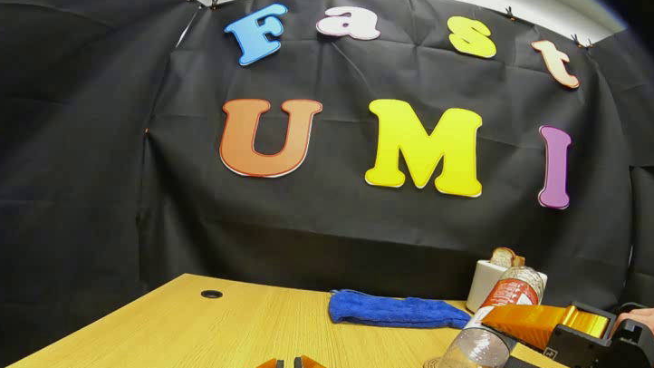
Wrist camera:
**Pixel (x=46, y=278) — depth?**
Estimated at 47.4 cm.

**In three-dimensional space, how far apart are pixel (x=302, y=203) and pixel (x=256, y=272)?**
Looks like 26.2 cm.

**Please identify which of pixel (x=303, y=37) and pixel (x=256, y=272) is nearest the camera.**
Going with pixel (x=256, y=272).

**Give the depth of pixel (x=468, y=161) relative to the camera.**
Approximately 76.6 cm.

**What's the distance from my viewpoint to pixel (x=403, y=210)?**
Depth: 76.4 cm.

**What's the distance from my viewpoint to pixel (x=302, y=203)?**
79.3 cm or so.

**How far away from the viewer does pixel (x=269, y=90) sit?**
90.8 cm or so.

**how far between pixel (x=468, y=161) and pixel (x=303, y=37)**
I get 73.2 cm.

